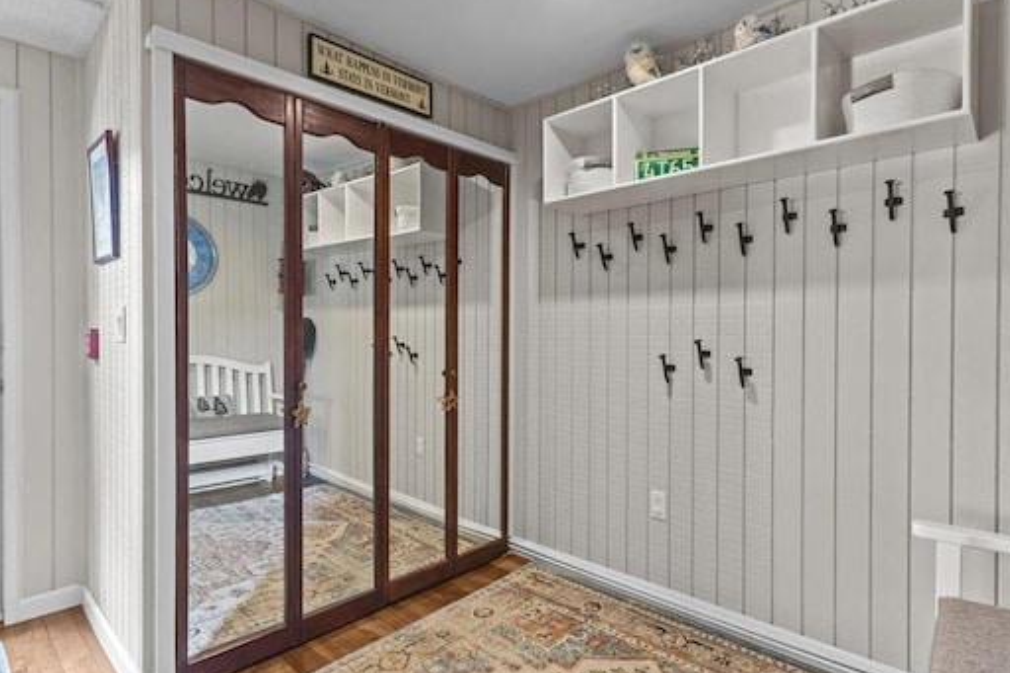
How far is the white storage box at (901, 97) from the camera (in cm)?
159.2
